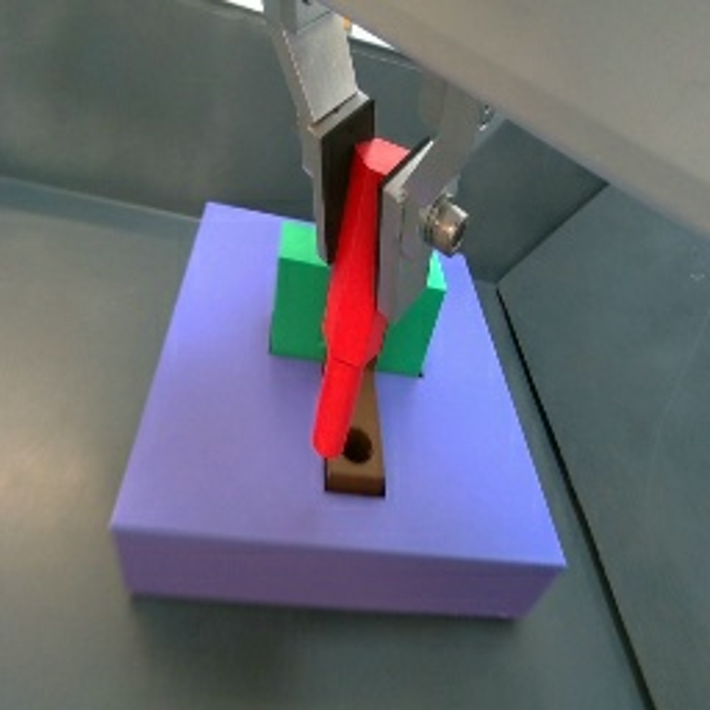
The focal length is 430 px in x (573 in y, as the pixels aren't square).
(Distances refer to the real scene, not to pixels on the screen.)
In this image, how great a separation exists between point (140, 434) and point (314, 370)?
105 millimetres

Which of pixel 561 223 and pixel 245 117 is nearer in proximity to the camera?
pixel 245 117

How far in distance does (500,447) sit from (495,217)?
0.834 feet

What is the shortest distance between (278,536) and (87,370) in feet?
0.622

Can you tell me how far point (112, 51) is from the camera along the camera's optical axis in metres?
0.380

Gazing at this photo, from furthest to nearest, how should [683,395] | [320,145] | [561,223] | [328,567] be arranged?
[561,223], [683,395], [328,567], [320,145]

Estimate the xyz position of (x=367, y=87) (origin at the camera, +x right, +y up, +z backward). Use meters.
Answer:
(0.019, 0.190, -0.409)

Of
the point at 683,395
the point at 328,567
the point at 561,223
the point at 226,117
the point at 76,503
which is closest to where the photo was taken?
the point at 328,567

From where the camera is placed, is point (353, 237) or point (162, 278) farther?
point (162, 278)

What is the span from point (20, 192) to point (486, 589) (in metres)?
0.470

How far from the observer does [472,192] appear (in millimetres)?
451

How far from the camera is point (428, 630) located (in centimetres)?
25.2

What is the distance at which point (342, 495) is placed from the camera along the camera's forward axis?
0.228m

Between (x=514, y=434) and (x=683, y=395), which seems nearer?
(x=514, y=434)

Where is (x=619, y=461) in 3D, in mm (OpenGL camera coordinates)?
(201, -59, -316)

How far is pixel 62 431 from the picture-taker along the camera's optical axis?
27.5cm

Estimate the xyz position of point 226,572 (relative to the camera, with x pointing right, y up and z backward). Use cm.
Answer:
(-6.1, -8.3, -21.9)

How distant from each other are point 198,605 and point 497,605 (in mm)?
170

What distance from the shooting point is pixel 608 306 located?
0.378 m

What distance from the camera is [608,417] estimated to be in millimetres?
335

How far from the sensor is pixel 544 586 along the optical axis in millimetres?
241

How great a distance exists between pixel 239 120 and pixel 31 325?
8.72 inches

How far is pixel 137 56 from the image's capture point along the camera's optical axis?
0.383m
